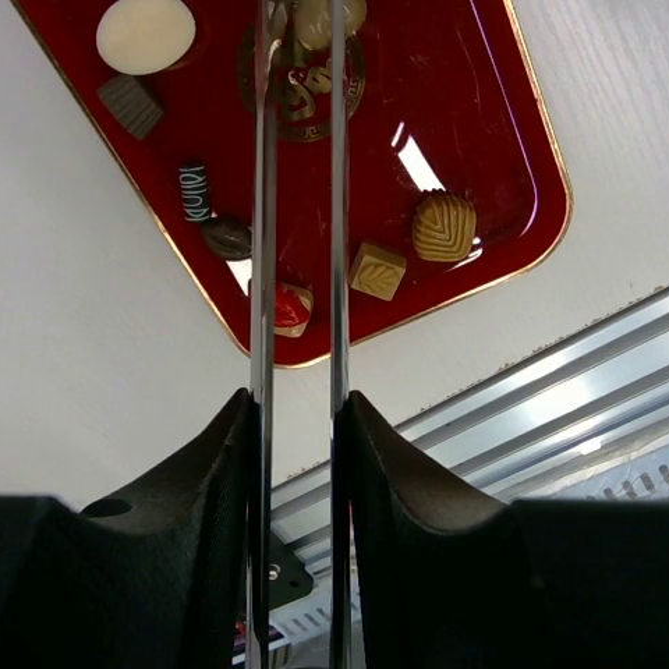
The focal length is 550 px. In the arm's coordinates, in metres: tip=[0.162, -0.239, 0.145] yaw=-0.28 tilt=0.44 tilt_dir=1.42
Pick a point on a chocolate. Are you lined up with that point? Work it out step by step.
Chocolate: pixel (128, 98)
Where the gripper would land: (317, 259)
Error right in the image ≈ -0.077 m
Error up in the image ≈ 0.073 m
Image right, in the arm's axes = (cos(yaw), sin(yaw)) = (cos(-0.28), sin(-0.28)) = (0.961, -0.276)
Image up, in the arm's axes = (-sin(yaw), cos(yaw)) = (0.276, 0.961)
Move = error right × image right + error up × image up = -0.077 × (0.961, -0.276) + 0.073 × (0.276, 0.961) = (-0.054, 0.091) m
New position = tip + move = (0.162, -0.239) + (-0.054, 0.091) = (0.108, -0.148) m
Length of the move = √((-0.054)² + 0.091²) = 0.106 m
Lined up (within 0.02 m)? 0.106 ≥ 0.02, so no
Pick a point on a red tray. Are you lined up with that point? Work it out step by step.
Red tray: pixel (446, 108)
Where the gripper would land: (317, 259)
Error right in the image ≈ 0.055 m
Error up in the image ≈ 0.071 m
Image right, in the arm's axes = (cos(yaw), sin(yaw)) = (cos(-0.28), sin(-0.28)) = (0.961, -0.276)
Image up, in the arm's axes = (-sin(yaw), cos(yaw)) = (0.276, 0.961)
Move = error right × image right + error up × image up = 0.055 × (0.961, -0.276) + 0.071 × (0.276, 0.961) = (0.072, 0.053) m
New position = tip + move = (0.162, -0.239) + (0.072, 0.053) = (0.234, -0.186) m
Length of the move = √(0.072² + 0.053²) = 0.089 m
Lined up (within 0.02 m)? 0.089 ≥ 0.02, so no
